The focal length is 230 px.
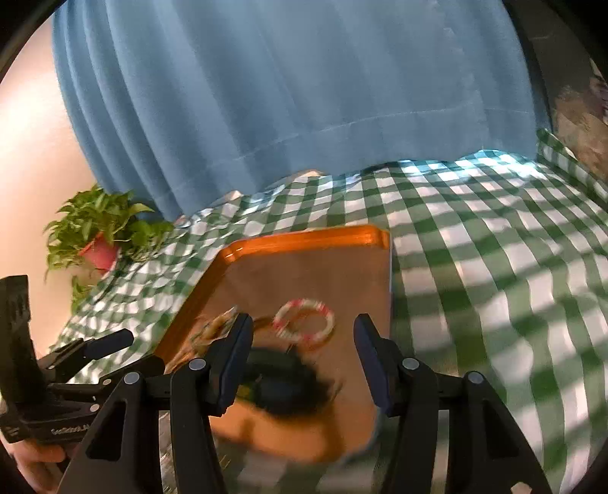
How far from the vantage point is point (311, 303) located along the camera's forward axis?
0.222m

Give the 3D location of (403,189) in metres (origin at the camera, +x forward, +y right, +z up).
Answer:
(0.333, 0.159, 0.107)

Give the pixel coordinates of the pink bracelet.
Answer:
[304,317]

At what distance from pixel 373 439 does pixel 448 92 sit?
452mm

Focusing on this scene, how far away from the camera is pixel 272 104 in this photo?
16.41 inches

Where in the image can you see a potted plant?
[99, 236]

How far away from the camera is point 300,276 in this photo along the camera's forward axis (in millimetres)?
273

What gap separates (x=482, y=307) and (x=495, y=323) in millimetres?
19

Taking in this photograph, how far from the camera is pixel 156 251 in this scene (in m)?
0.549

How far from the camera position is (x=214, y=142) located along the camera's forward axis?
18.96 inches

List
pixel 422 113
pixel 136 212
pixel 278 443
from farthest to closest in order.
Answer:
pixel 136 212 > pixel 422 113 > pixel 278 443

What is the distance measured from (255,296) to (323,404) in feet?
0.520

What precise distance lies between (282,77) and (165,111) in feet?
1.015

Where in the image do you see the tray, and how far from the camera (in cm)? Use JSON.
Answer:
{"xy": [355, 279], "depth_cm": 24.0}

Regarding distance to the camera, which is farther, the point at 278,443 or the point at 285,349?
the point at 285,349

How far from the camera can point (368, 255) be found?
0.260 m

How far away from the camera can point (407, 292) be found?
7.69 inches

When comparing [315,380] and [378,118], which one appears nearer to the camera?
[315,380]

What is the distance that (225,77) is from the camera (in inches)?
14.11

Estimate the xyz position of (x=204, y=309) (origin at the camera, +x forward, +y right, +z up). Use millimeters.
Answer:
(285, -130, -69)

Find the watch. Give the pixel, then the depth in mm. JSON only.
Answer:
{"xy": [281, 384], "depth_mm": 153}
